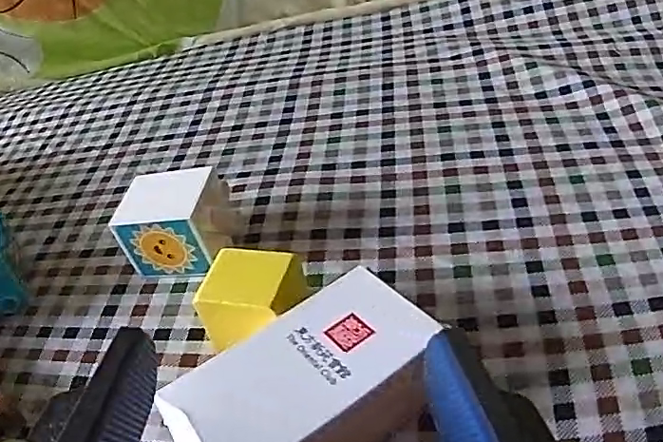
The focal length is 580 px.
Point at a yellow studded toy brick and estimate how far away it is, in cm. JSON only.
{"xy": [246, 287], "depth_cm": 18.2}
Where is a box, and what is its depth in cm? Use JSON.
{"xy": [273, 415], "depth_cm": 14.3}
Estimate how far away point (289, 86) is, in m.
0.35
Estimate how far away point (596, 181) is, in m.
0.22
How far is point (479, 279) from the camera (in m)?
0.20
